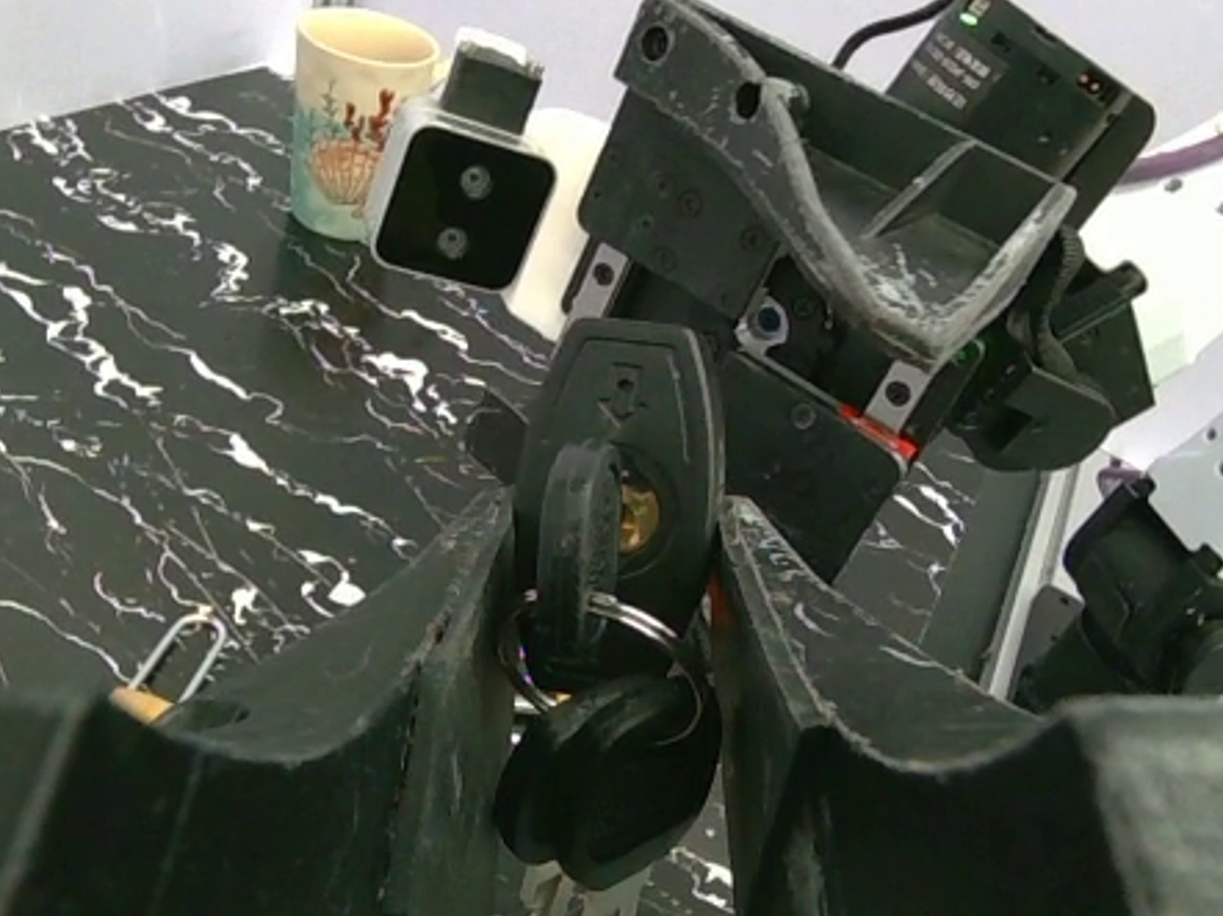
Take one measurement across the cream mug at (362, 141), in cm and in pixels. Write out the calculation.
Actual size ≈ 15.8 cm
Edge pixels: (358, 240), (369, 10)
Size in pixels = √((369 − 358)² + (240 − 10)²) = 230 px
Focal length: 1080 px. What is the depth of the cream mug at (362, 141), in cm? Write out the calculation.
Distance from the camera = focal length × actual size ÷ size in pixels = 1080 × 15.8 ÷ 230 = 74.2 cm
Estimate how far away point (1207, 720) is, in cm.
3.4
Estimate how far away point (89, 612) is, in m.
0.47
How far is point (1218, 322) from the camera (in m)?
0.35
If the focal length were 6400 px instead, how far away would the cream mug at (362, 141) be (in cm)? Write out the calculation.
Distance from the camera = focal length × actual size ÷ size in pixels = 6400 × 15.8 ÷ 230 = 439.7 cm
